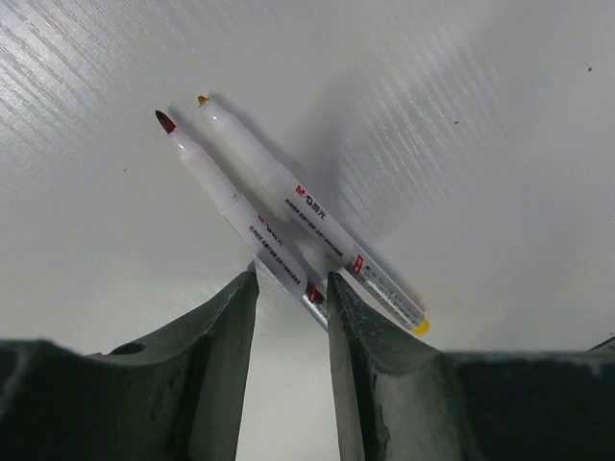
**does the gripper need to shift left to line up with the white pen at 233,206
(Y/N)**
Y

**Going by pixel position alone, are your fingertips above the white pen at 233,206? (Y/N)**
N

